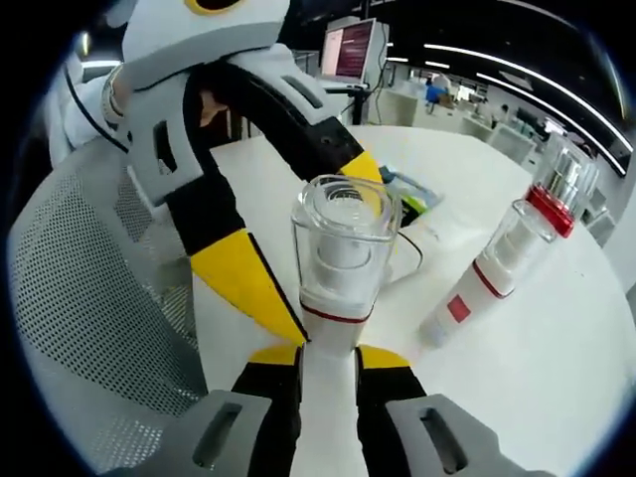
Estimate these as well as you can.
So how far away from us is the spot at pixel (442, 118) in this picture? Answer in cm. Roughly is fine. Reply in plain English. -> It's 198 centimeters away.
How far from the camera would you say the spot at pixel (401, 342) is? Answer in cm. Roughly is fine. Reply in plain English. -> It's roughly 15 centimeters from the lens.
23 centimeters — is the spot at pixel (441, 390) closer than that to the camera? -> Yes.
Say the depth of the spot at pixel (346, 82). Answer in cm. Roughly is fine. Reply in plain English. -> It's about 51 centimeters away.
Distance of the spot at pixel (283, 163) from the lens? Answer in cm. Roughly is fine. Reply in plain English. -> 35 centimeters or so.
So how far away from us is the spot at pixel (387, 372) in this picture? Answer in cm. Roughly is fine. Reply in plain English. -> The depth is 7 centimeters.
